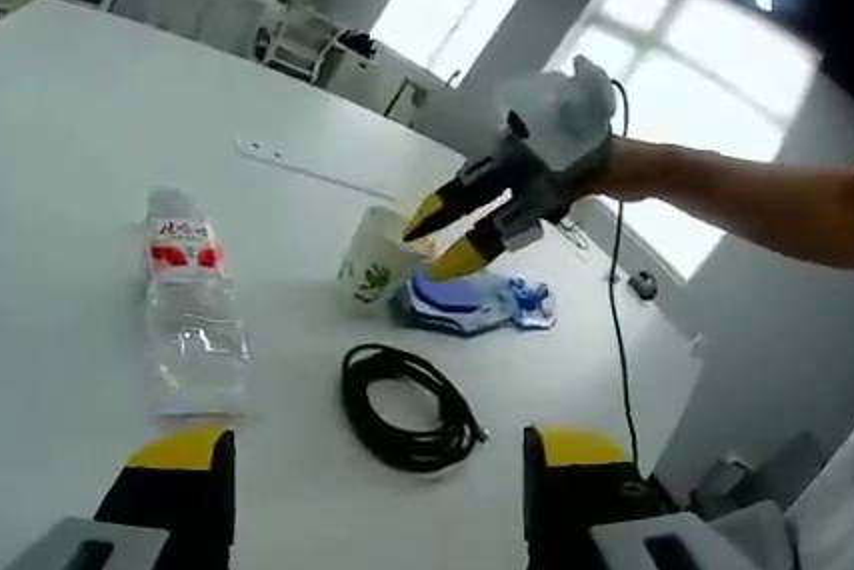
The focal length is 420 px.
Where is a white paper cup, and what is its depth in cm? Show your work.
Location: (379, 261)
Edges: (353, 239), (399, 285)
Span in pixels = √((399 − 353)² + (285 − 239)²) = 65 px
True span ≈ 5.7 cm
Distance = focal length × true span ÷ span in pixels = 420 × 5.7 ÷ 65 = 36.8 cm
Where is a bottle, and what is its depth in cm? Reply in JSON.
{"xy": [197, 341], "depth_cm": 20.6}
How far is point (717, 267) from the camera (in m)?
1.810
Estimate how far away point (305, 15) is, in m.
2.996
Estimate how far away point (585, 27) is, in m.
2.565
